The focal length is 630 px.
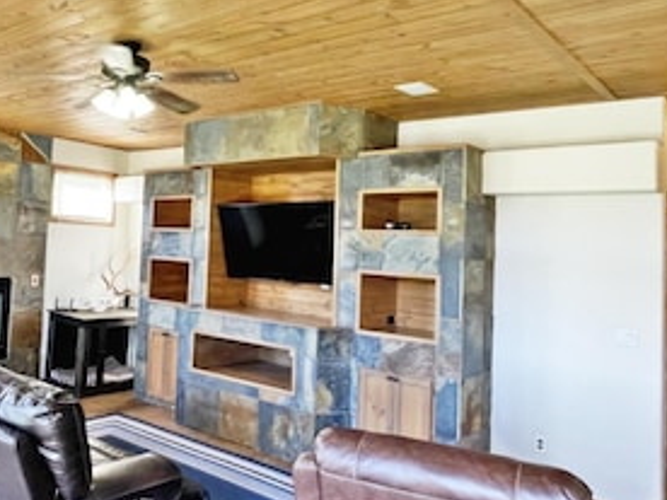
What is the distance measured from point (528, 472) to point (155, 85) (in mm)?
2726

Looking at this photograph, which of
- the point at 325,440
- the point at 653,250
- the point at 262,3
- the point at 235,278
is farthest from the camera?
the point at 235,278

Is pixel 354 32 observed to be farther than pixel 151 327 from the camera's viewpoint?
No

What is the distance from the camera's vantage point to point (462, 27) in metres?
3.40

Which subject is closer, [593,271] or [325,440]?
[325,440]

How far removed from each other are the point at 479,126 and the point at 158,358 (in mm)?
3515

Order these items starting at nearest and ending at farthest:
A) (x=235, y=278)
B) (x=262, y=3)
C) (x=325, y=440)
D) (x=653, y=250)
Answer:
(x=325, y=440)
(x=262, y=3)
(x=653, y=250)
(x=235, y=278)

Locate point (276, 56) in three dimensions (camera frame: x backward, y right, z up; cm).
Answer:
(-378, -37, 117)

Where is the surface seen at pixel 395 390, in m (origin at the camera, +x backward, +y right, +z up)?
(-5.05, 0.37, -1.02)

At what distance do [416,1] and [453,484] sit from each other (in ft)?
6.78

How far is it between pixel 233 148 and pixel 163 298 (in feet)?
6.12

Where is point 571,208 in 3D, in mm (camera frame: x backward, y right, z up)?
(-5087, 1561, 317)

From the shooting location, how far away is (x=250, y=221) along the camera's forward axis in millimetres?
5701

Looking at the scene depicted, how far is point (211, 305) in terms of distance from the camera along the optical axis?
5740 millimetres

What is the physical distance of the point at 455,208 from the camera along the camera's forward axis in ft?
16.0

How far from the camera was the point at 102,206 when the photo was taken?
731 cm

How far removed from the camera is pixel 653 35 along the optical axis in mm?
3559

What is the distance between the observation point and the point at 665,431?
4886 millimetres

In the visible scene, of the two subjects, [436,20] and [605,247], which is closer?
[436,20]

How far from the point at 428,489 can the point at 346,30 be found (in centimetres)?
227

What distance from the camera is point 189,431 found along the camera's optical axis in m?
5.54

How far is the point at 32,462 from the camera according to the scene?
7.56 feet

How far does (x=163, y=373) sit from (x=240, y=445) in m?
1.16
